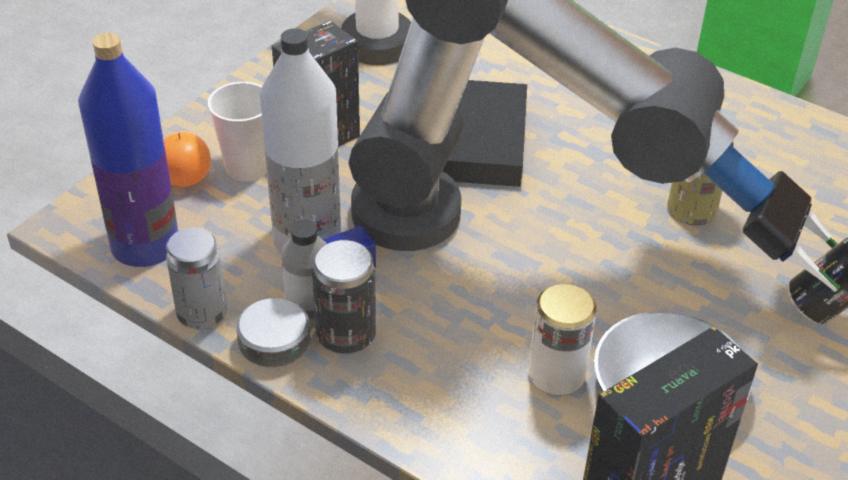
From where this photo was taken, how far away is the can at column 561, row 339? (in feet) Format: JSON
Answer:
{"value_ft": 4.4}
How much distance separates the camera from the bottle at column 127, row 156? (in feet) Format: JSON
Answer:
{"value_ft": 4.7}
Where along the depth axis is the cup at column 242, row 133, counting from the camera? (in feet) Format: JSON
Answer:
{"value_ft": 5.3}
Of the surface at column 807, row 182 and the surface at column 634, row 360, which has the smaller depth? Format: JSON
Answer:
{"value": "surface at column 634, row 360"}
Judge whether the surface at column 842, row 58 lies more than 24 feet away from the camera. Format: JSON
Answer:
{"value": false}
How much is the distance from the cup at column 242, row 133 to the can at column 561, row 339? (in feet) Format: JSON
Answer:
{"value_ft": 1.7}
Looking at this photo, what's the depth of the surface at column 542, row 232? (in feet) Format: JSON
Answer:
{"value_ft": 5.3}
